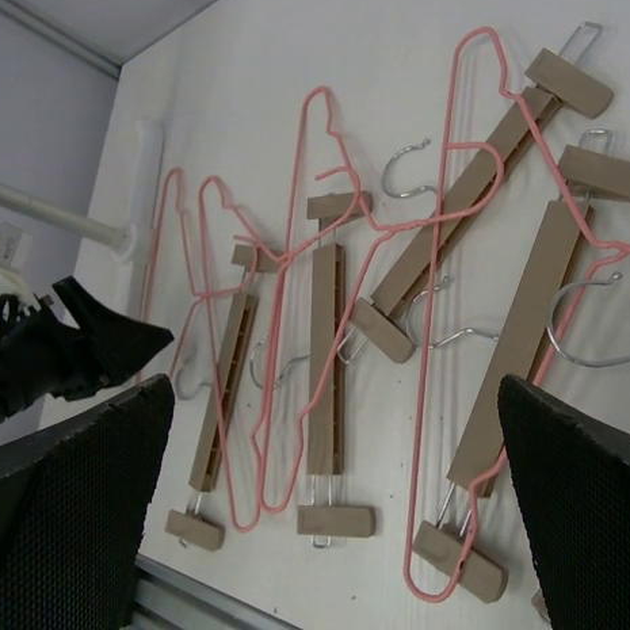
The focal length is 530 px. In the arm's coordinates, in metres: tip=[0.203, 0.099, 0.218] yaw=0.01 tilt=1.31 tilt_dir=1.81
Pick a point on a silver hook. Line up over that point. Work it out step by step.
Silver hook: at (615, 277)
Going straight down, the gripper lands at: (570, 443)
Offset right in the image: about 0.041 m
Offset up in the image: about 0.091 m
Image right, in the arm's axes = (cos(yaw), sin(yaw)) = (cos(0.01), sin(0.01)) = (1.000, 0.010)
Image up, in the arm's axes = (-sin(yaw), cos(yaw)) = (-0.010, 1.000)
Move = offset right * image right + offset up * image up = 0.041 * (1.000, 0.010) + 0.091 * (-0.010, 1.000) = (0.040, 0.091) m
Target = tip + move = (0.203, 0.099) + (0.040, 0.091) = (0.243, 0.190) m
Length of the move = sqrt(0.040^2 + 0.091^2) = 0.099 m
Already lined up (within 0.02 m)? 0.099 >= 0.02, so no
